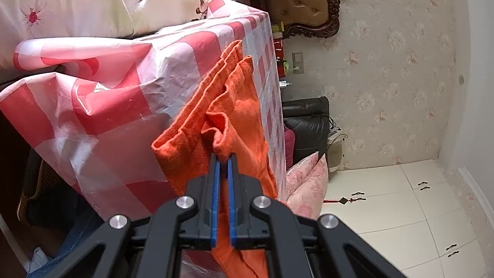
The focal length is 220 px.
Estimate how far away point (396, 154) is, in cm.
166.0
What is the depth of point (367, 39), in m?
1.427
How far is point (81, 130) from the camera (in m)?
0.119
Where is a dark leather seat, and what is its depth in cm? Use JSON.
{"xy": [307, 122], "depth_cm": 151.4}
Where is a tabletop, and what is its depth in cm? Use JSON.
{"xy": [170, 73], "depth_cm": 12.6}
